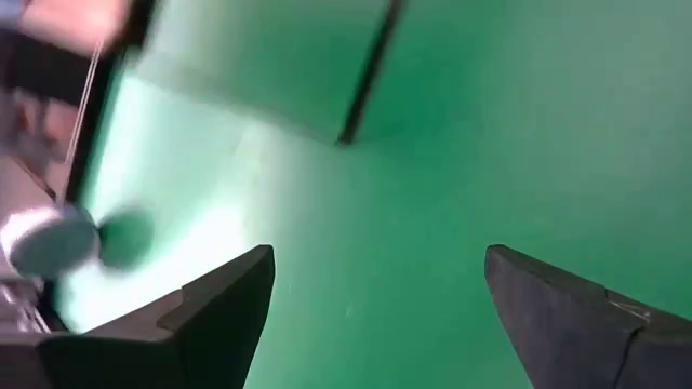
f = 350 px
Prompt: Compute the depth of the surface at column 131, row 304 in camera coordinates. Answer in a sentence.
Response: The depth is 37.5 cm.

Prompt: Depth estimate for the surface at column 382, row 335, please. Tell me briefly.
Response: Estimated at 20.8 cm.

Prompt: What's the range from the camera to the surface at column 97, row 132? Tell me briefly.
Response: Depth: 47.0 cm.

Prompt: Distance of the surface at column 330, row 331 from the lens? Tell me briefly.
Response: Roughly 22.9 cm.

